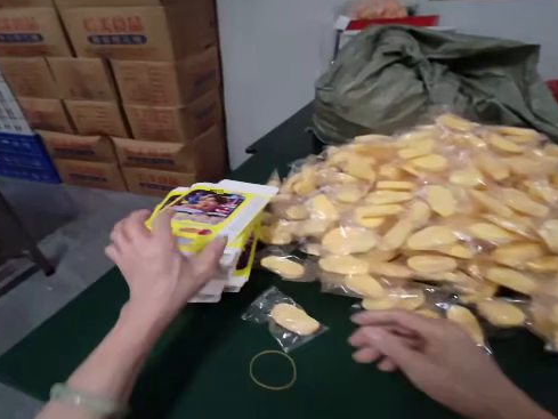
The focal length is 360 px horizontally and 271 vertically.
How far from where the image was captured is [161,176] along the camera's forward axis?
6.426 feet

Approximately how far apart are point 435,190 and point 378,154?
0.579 ft

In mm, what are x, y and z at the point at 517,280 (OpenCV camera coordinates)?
(279, 112, 460)

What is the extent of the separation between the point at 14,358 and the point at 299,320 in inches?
13.11

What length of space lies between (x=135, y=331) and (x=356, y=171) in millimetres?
479

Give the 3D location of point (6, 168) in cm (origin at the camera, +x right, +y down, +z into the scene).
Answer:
(-205.2, -40.8, 250.5)

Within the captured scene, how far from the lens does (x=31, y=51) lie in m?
1.589

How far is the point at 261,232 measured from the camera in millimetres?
584

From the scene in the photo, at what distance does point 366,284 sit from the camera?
0.448 m

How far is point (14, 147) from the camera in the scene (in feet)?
7.655

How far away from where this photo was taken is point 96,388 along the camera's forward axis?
25.4 cm

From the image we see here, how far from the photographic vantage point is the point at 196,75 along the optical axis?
1.615 m

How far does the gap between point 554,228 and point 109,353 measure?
0.511 m

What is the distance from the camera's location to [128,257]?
32.0 cm

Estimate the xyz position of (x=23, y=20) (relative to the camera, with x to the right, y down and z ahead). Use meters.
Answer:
(-1.122, -1.102, 1.480)

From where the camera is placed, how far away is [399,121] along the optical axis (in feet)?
2.555

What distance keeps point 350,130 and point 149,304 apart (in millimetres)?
724

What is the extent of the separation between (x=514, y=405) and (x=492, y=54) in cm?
89.1
